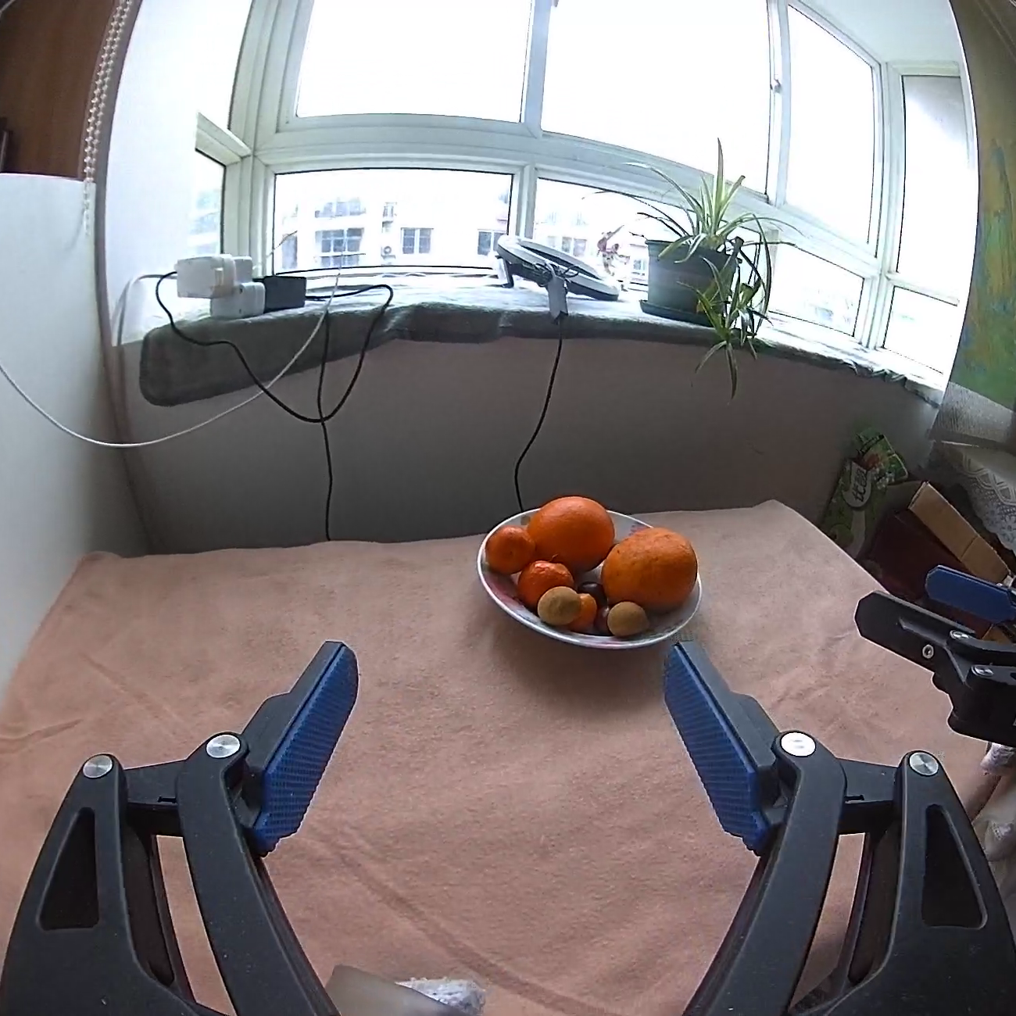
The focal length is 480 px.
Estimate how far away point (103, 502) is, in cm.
39.1
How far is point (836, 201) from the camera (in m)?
1.230
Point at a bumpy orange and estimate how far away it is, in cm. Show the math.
Pixel: (652, 569)
Endpoints: (606, 558), (696, 580)
Size in pixels = √((696 - 606)² + (580 - 558)²) = 93 px
Actual size ≈ 6.8 cm
Depth = focal length · actual size / size in pixels = 480 · 6.8 / 93 = 35.1 cm
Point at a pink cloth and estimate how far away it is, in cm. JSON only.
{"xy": [509, 823], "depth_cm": 21.6}
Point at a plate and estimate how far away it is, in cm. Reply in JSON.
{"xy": [500, 587], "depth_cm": 35.0}
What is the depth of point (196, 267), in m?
0.408
